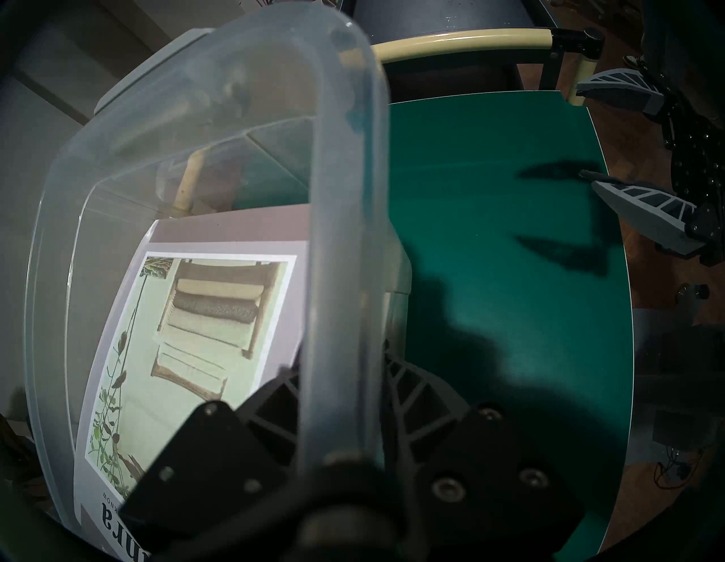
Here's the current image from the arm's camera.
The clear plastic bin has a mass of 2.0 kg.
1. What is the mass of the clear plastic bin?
The clear plastic bin has a mass of 2.0 kg.
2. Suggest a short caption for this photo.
Robot gripper grasping a clear bin
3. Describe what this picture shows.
A black gripper holds the rim of a clear plastic bin with a printed magazine or book inside, over a green surface, while another gripper is visible at the right.
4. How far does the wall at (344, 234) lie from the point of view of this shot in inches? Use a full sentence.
From the viewpoint of this photo, the wall at (344, 234) is 3.0 in away.
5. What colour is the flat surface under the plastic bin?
Dark green
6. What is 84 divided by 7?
84 divided by 7 is 12.
